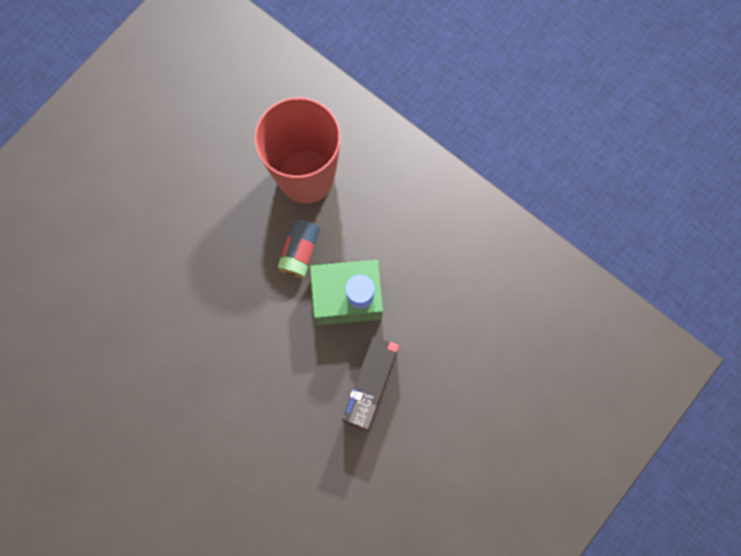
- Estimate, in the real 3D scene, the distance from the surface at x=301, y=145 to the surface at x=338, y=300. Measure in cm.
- ~21 cm.
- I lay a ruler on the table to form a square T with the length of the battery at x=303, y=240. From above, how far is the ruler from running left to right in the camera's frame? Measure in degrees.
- ~17 deg.
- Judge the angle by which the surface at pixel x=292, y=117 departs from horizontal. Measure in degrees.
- ~85 deg.
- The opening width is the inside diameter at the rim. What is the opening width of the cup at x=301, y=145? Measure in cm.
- ~9 cm.
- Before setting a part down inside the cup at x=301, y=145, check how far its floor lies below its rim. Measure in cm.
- ~12 cm.
